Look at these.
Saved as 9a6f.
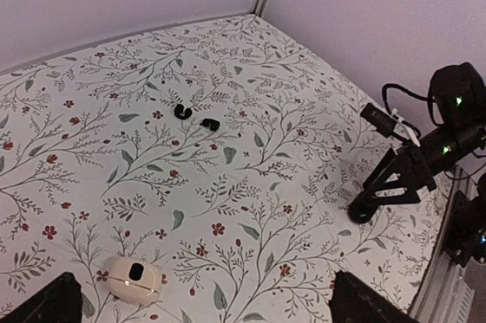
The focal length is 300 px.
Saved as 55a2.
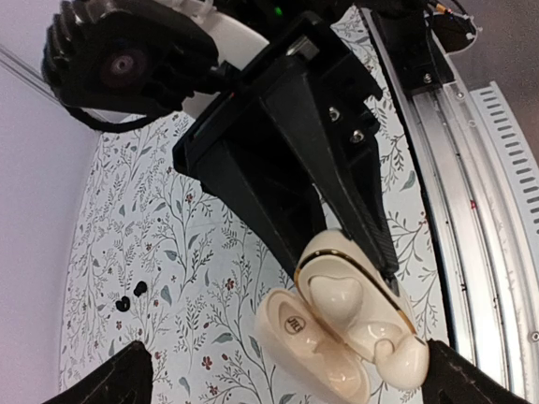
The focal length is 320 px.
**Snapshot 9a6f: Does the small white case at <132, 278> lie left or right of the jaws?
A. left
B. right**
A.

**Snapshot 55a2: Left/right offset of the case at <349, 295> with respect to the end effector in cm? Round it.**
Right 2 cm

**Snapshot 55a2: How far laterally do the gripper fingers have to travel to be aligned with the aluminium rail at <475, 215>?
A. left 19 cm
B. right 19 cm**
B.

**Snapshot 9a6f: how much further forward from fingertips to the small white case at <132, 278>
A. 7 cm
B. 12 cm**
B.

